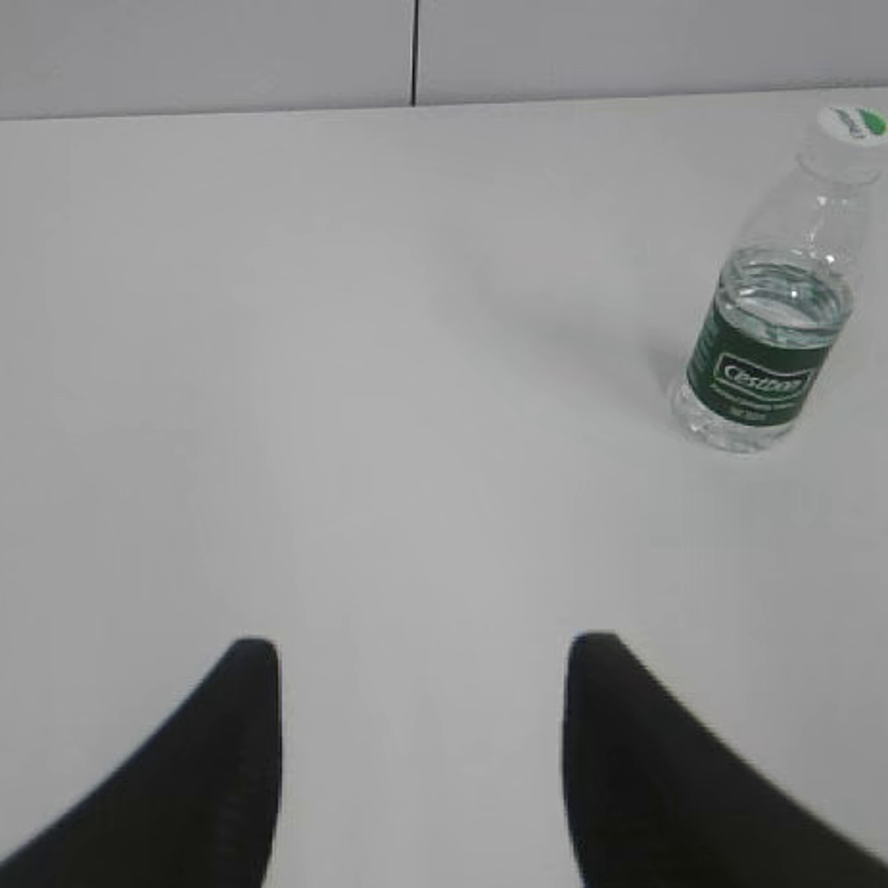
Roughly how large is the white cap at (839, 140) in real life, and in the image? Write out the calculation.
Real size ≈ 3.2 cm
Endpoints: (811, 131), (885, 156)
Apparent size = √((885 − 811)² + (156 − 131)²) = 78 px
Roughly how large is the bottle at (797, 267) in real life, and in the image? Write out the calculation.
Real size ≈ 16.9 cm
Endpoints: (710, 443), (875, 112)
Apparent size = √((875 − 710)² + (443 − 112)²) = 370 px
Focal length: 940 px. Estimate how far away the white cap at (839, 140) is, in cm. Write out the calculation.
Distance from the camera = focal length × real size / apparent size = 940 × 3.2 / 78 = 38.6 cm
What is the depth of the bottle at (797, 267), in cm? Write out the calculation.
Distance from the camera = focal length × real size / apparent size = 940 × 16.9 / 370 = 42.9 cm
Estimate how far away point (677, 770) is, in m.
0.083
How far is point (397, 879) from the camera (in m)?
0.344
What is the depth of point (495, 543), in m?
0.446
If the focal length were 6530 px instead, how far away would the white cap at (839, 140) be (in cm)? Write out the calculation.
Distance from the camera = focal length × real size / apparent size = 6530 × 3.2 / 78 = 267.9 cm
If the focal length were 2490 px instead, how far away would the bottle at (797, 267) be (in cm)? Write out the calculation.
Distance from the camera = focal length × real size / apparent size = 2490 × 16.9 / 370 = 113.7 cm
